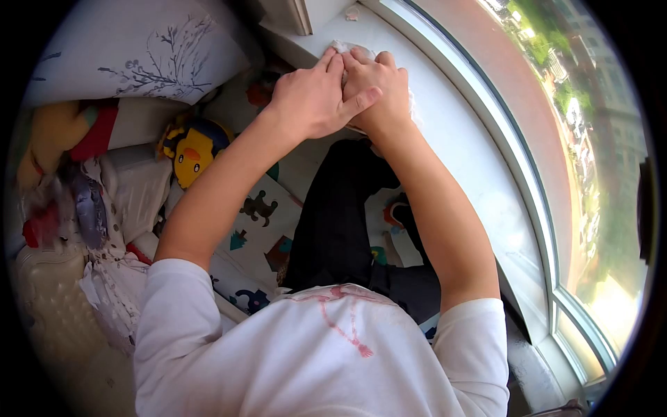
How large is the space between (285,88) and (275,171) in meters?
0.75

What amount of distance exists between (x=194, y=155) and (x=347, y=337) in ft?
2.69

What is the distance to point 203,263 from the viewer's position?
0.23 m

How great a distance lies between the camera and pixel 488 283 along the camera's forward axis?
19.9 cm

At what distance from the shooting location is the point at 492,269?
0.20 meters

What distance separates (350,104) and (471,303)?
26.1cm

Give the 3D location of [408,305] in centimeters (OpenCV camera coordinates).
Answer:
(19.9, 23.7, 47.3)

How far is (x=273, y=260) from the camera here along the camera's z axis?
3.517ft

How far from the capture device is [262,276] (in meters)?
1.12

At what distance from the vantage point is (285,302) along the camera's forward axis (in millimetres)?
266

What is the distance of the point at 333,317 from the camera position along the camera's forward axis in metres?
0.24

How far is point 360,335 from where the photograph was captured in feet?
0.74

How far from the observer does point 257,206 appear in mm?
977

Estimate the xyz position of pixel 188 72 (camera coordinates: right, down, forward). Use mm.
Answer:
(-218, -215, 219)

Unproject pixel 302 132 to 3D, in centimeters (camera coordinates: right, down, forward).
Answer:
(-2.9, -8.7, 22.0)
